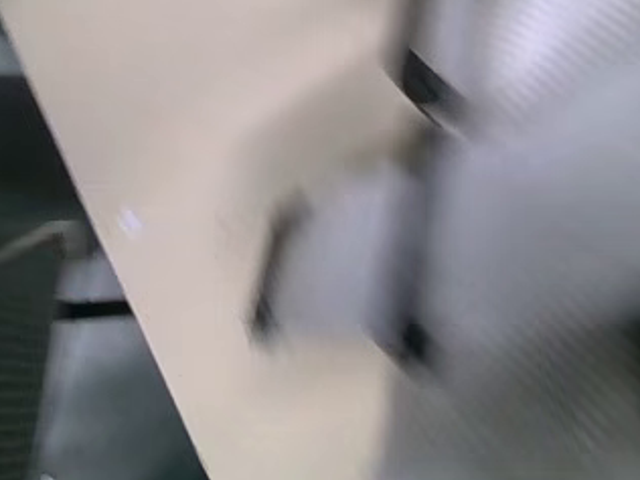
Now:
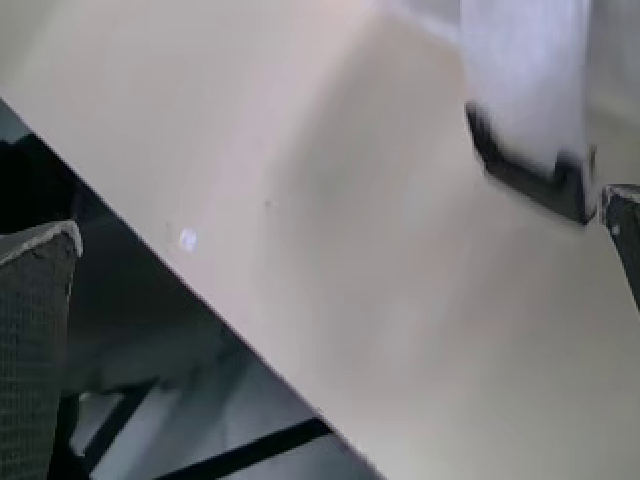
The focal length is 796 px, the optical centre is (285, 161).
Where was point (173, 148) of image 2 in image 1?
[159, 118]
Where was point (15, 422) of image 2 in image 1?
on the gripper
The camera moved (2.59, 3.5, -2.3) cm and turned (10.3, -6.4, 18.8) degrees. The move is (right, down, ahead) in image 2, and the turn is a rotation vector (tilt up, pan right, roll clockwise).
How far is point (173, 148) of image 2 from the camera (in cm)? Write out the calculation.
Same point in image 1: (159, 118)
Lens distortion: small
Without the rotation = (159, 118) rotated by (-10.3, 6.4, -18.8) degrees = (263, 287)
Disparity in y = 287 - 148 = 139 px
Pixels from centre = 287 - 161 = 126 px
Depth = (focal length * move down - pixels from centre * move ahead) / disparity = (796 * 3.5 - 126 * (-2.3)) / 139 = (2786 - (-289.8)) / 139 = 3075.8 / 139 = 22.1 cm
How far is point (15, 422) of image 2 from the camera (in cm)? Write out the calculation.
Same point in image 1: it moves with the camera, so can't triangulate
Estimated depth ~ 7.8 cm
